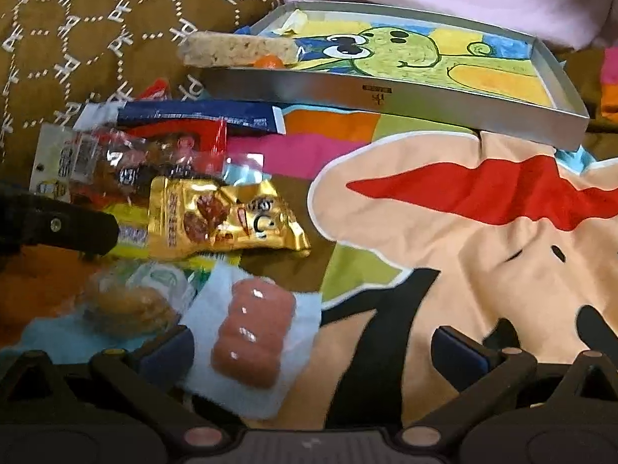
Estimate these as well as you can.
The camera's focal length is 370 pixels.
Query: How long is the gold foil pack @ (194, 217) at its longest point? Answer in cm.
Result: 10.0 centimeters
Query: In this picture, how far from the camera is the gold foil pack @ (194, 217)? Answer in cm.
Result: 23.8 centimeters
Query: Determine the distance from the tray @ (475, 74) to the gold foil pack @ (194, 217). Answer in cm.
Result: 33.0 centimeters
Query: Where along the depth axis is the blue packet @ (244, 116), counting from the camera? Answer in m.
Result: 0.292 meters
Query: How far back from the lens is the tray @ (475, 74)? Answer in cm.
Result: 35.4 centimeters
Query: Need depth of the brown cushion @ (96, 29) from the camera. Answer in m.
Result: 0.333 meters
